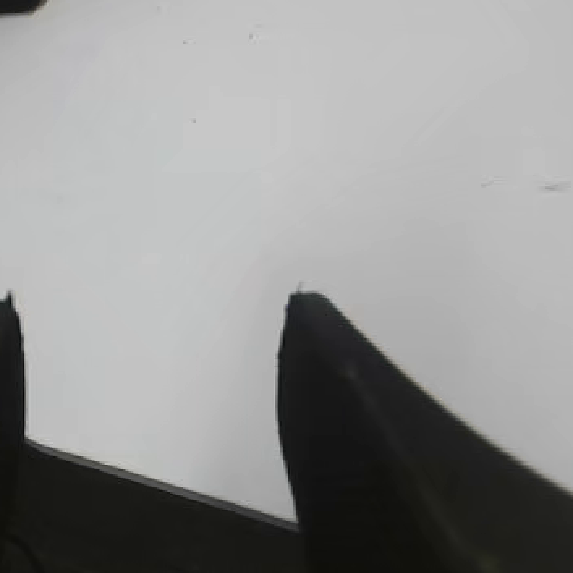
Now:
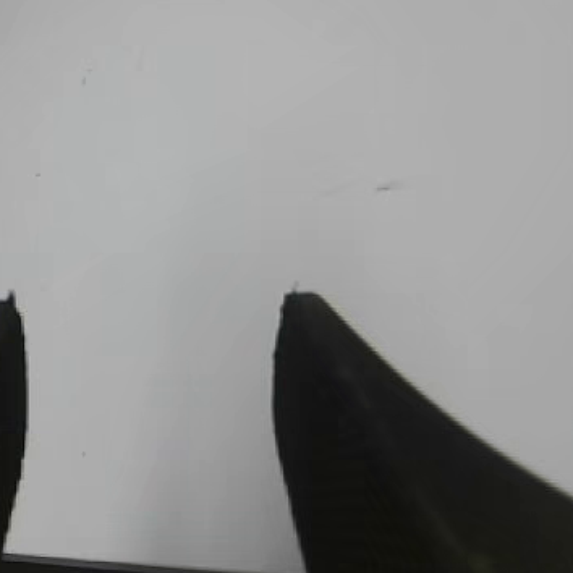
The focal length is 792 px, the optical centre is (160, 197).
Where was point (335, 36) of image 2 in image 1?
[518, 22]
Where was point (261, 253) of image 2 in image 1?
[404, 230]
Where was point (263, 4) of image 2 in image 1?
out of view
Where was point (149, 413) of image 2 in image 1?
[269, 362]
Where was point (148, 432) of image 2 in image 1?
[265, 380]
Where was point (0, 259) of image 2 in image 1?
[148, 194]
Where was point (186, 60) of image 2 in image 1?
[357, 27]
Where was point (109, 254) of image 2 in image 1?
[251, 206]
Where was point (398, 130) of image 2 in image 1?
[571, 128]
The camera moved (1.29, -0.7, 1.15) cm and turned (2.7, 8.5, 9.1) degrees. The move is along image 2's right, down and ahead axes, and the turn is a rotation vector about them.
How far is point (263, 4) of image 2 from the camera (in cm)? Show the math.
In image 1: out of view, so can't triangulate
Depth by eye ≈ 45.5 cm
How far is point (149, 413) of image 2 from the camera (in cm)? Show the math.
In image 1: (269, 362)
Lens distortion: small
With the camera's turn undone = (269, 362) rotated by (-2.7, -8.5, -9.1) degrees = (179, 389)
Shift in x = 179 - 149 = 30 px
Pixels from centre = 179 - 160 = 19 px
Depth = (focal length × move right - pixels from centre × move ahead) / shift = (792 × 1.29 - 19 × 1.15) / 30 = (1021.68 - 21.85) / 30 = 999.83 / 30 = 33.3 cm
